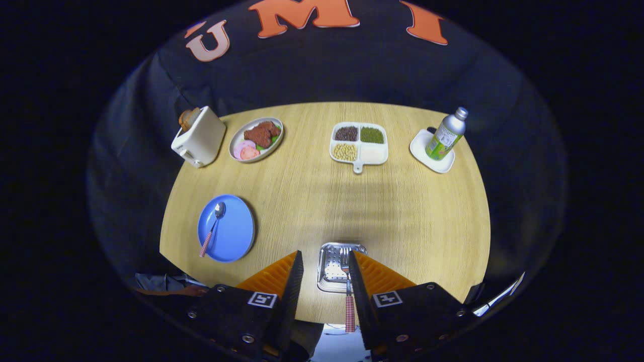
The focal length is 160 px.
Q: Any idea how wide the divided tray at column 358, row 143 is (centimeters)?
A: Approximately 15.4cm.
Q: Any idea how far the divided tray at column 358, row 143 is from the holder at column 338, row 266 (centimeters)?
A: Approximately 34.3cm.
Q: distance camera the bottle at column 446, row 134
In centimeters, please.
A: Approximately 27.6cm.
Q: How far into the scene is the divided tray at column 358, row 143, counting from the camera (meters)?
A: Approximately 0.415m.
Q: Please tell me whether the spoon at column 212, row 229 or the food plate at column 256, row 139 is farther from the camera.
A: The food plate.
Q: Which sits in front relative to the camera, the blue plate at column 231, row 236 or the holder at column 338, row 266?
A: The holder.
